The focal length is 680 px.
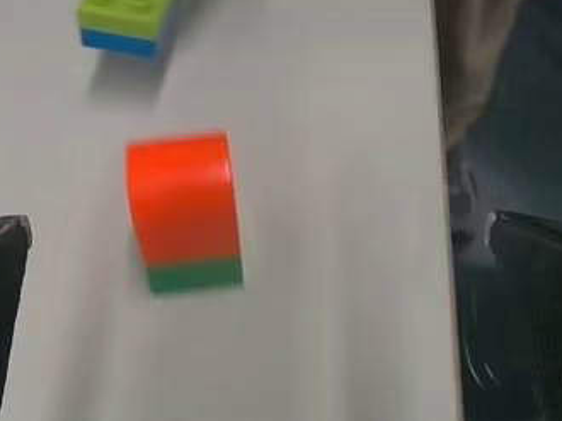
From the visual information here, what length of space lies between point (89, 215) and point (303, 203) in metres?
0.079

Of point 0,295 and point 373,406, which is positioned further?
point 373,406

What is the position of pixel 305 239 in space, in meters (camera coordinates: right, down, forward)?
(0.008, 0.010, 0.236)

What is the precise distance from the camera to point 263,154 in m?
0.259

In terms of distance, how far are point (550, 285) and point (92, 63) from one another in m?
0.245

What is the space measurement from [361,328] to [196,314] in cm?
5.3

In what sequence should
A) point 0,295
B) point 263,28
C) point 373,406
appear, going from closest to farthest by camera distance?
point 0,295 < point 373,406 < point 263,28

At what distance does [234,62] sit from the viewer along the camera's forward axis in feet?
0.949

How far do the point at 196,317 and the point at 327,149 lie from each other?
0.276 ft

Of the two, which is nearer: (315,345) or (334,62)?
(315,345)

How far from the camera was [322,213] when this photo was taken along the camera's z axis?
0.242 m

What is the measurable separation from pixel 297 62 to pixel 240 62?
24 mm

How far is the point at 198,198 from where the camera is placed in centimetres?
18.7

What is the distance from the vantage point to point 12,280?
0.093 metres

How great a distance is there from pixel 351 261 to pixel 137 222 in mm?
78

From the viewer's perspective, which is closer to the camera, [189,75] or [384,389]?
[384,389]

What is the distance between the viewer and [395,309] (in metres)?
0.220

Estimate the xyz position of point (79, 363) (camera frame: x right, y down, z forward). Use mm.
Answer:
(-64, 49, 211)

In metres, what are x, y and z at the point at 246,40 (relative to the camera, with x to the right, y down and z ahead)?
(-0.016, -0.076, 0.297)

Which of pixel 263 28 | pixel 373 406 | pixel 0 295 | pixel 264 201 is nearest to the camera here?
pixel 0 295

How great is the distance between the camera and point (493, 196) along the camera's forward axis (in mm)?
1168

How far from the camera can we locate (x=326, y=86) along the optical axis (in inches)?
11.00

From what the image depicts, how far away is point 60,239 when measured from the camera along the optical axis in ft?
0.782
